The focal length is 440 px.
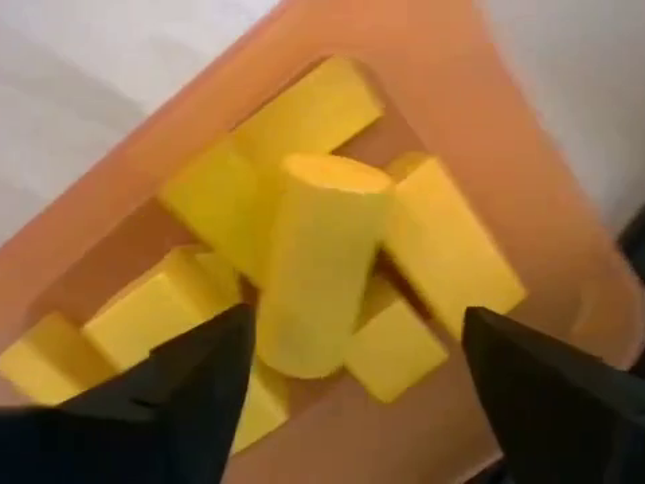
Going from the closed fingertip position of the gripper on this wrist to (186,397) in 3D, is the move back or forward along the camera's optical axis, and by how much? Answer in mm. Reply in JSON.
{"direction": "back", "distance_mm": 44}

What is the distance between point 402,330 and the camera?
0.476 ft

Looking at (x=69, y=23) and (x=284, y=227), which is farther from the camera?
(x=69, y=23)

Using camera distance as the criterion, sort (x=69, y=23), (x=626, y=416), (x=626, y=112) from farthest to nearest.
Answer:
(x=626, y=112) → (x=69, y=23) → (x=626, y=416)

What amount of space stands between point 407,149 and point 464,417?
11.7 cm

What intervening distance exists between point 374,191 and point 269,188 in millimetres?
37

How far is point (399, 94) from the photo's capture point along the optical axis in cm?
16.4

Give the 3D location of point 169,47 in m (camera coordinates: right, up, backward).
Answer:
(-0.054, 0.068, -0.152)

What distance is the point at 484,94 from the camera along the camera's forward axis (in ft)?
0.552

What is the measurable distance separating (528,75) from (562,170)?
0.041 m

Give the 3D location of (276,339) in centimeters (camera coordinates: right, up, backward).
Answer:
(-1.4, -2.9, -12.8)

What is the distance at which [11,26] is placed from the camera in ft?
0.477

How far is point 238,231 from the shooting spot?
13.3 cm

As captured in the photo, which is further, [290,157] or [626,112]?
[626,112]

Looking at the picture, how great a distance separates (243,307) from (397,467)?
133mm

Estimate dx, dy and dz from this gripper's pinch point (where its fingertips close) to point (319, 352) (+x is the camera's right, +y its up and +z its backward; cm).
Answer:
(-1.2, -1.4, -2.2)

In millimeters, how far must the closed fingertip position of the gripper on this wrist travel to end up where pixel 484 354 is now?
29

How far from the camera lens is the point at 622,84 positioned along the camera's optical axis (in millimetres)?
172

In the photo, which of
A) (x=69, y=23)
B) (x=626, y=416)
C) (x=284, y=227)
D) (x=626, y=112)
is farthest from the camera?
(x=626, y=112)

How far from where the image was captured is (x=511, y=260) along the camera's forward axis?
181 millimetres

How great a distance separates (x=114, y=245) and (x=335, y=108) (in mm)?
99

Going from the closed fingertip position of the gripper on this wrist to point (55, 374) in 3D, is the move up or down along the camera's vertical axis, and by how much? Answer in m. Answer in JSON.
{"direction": "down", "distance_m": 0.025}

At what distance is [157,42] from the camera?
15.1 centimetres

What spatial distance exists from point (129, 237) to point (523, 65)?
165mm

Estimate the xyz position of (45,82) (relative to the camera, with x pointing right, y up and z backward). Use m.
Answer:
(-0.097, 0.056, -0.151)

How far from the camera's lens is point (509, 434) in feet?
0.283

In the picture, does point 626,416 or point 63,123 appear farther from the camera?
point 63,123
